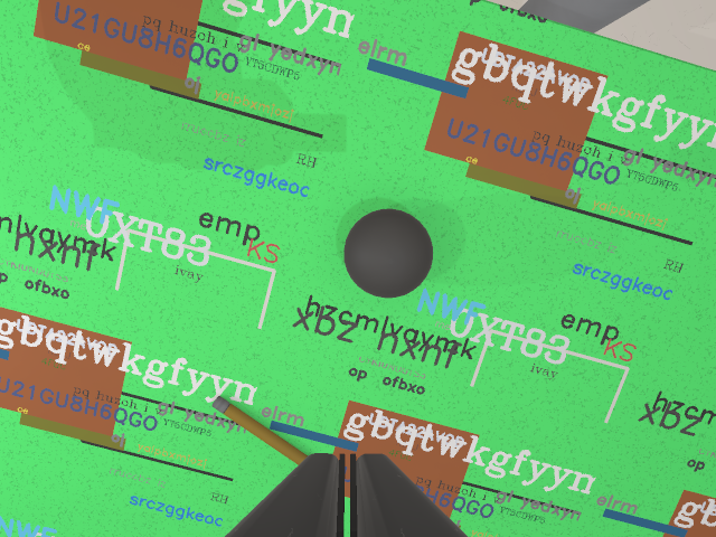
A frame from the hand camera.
how far away is the pen seen at column 258, row 430 from the camera in this shot
Report lengths in cm. Return JSON.
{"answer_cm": 43.7}
What's the depth to the ball seen at column 388, row 253? Report lengths in cm. Return JSON.
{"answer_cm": 35.0}
Can you measure the ball seen at column 388, row 253 to the spot at column 519, row 94? Report lengths in cm. Return JSON.
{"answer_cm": 16.6}
